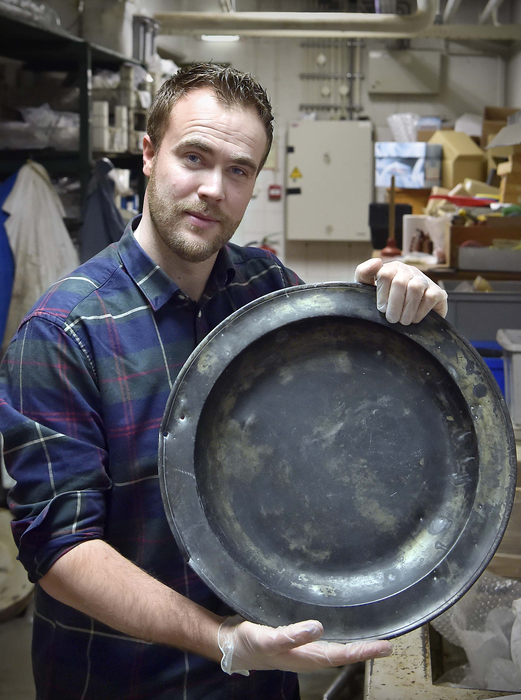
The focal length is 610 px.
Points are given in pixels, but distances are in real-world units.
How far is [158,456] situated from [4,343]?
2253 millimetres

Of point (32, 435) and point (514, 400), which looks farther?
point (514, 400)

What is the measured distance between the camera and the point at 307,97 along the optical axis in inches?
256

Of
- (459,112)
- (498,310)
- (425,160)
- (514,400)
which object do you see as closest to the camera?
(514,400)

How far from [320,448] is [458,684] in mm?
792

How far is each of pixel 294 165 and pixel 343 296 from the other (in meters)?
5.53

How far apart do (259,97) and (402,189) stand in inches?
183

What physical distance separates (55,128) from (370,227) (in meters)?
2.40

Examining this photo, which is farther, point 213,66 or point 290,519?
point 213,66

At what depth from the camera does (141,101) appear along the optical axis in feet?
11.5

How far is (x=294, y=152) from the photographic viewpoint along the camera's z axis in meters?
6.09

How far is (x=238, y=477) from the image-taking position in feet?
2.90

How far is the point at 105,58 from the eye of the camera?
327 cm

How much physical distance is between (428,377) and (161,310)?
0.45 m

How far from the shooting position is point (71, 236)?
3.34 metres

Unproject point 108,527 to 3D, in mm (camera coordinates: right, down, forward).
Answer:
(-244, 285, 975)

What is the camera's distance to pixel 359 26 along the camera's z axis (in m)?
4.45

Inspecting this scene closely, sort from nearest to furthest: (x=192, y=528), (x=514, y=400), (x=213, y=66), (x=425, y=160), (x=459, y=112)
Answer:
(x=192, y=528) < (x=213, y=66) < (x=514, y=400) < (x=425, y=160) < (x=459, y=112)

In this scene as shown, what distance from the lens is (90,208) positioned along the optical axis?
2.94 metres

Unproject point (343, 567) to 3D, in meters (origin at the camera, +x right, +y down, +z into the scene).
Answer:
(0.12, 0.31, 0.88)

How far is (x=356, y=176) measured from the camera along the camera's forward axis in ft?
19.9

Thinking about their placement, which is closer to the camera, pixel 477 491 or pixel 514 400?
pixel 477 491

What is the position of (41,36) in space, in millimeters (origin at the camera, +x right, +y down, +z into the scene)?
(-981, -1405, 2723)
